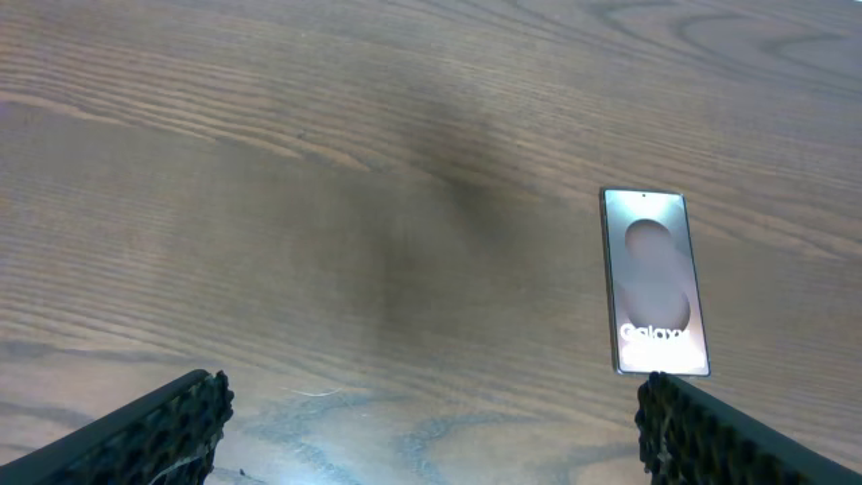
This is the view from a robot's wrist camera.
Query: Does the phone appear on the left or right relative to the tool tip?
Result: Right.
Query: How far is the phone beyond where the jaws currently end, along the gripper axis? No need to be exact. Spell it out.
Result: Two hundred forty-five millimetres.
